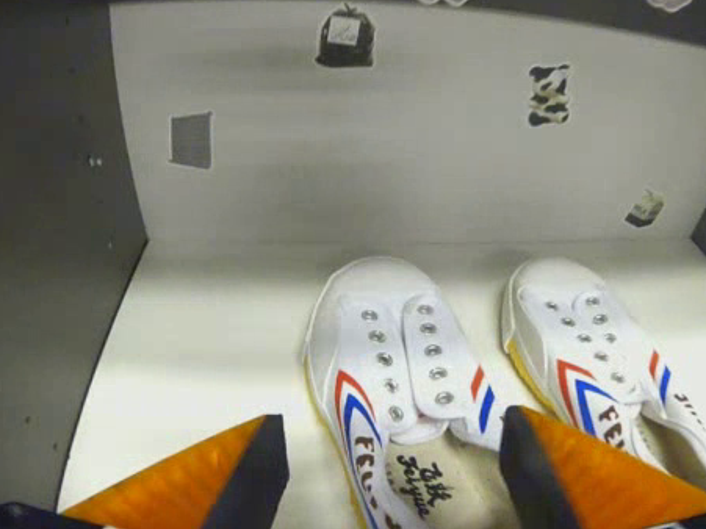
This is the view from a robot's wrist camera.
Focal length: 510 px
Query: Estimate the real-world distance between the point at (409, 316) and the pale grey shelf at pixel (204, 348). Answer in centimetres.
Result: 12.7
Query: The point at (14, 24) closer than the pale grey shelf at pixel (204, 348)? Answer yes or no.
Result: yes
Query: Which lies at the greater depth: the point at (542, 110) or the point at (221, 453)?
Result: point at (542, 110)
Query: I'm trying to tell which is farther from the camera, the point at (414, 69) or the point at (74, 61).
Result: point at (414, 69)
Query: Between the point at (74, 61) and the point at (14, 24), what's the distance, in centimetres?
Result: 6.2
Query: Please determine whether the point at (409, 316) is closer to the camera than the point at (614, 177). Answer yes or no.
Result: yes
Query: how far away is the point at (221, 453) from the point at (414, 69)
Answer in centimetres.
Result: 25.1
